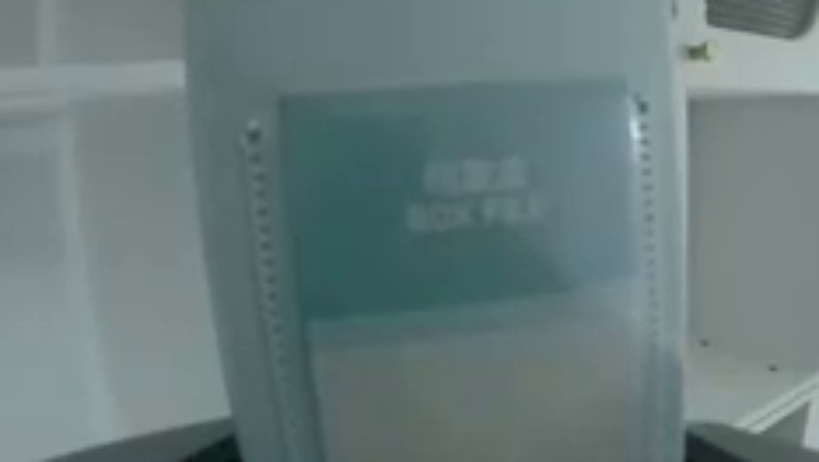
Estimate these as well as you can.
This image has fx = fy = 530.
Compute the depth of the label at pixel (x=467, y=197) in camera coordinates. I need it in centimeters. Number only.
7.8

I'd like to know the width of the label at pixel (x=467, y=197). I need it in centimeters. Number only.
3.3

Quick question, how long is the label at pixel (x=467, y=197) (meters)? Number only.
0.052

